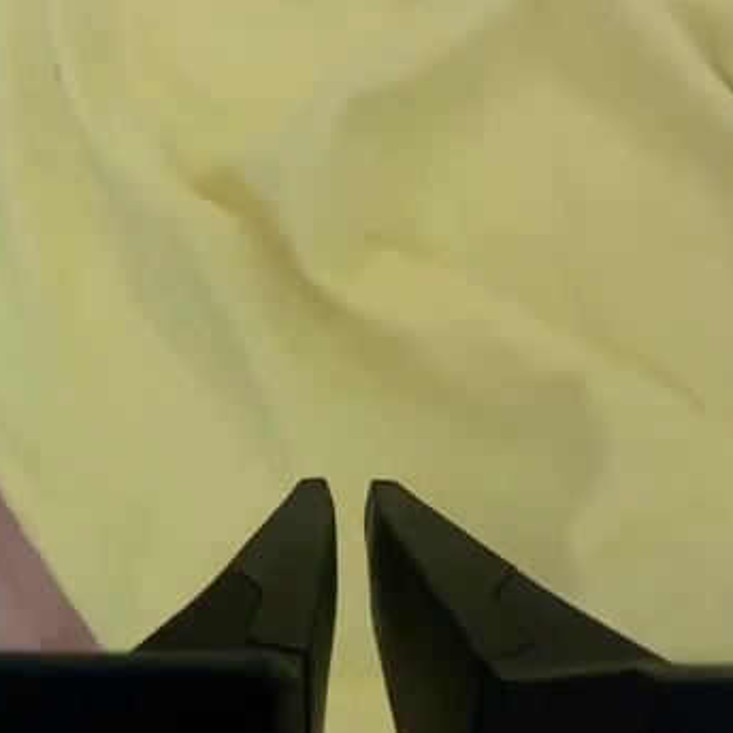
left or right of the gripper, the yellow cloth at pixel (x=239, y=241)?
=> Pretty sure it's left.
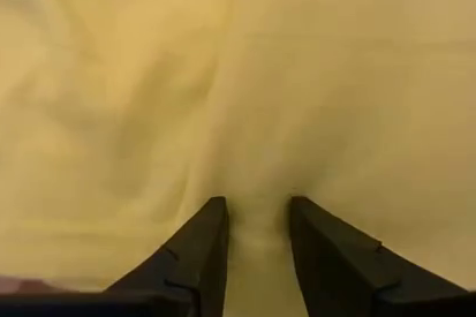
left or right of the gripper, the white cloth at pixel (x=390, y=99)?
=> Pretty sure it's right.
